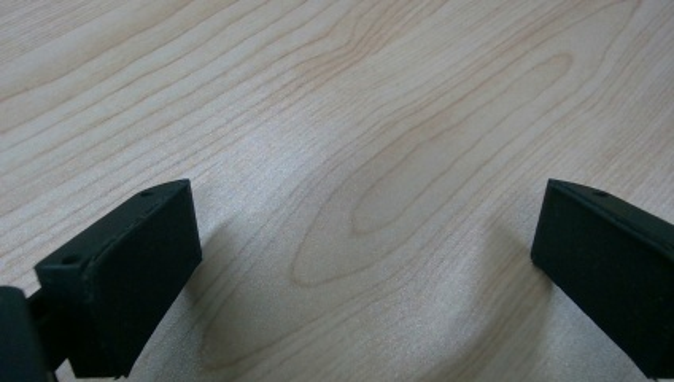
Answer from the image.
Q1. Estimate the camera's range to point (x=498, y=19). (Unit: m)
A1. Approximately 0.141 m.

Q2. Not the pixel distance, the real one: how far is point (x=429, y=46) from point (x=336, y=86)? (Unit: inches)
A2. Close to 1.7 in.

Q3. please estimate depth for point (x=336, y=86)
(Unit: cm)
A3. Approximately 12.7 cm.

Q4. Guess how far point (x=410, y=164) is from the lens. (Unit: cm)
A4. I'd estimate 11.4 cm.

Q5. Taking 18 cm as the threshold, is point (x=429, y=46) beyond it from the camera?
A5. No.

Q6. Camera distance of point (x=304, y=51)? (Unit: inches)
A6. 5.2 in or so.

